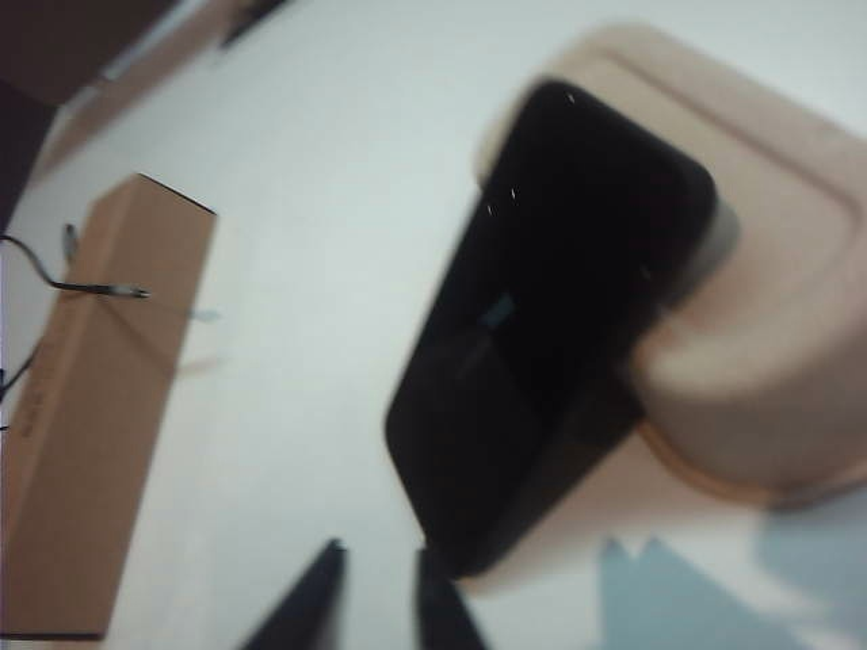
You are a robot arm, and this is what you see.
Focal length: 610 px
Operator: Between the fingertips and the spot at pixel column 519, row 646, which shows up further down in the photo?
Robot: The spot at pixel column 519, row 646
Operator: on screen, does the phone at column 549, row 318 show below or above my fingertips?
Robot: Above
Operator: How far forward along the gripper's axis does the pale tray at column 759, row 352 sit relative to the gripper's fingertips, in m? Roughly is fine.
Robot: Approx. 0.06 meters
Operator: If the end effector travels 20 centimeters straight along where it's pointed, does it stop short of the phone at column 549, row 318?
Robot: Nope
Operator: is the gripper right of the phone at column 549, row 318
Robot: Nope
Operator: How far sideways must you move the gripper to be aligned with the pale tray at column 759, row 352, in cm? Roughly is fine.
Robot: Right: 8 centimeters
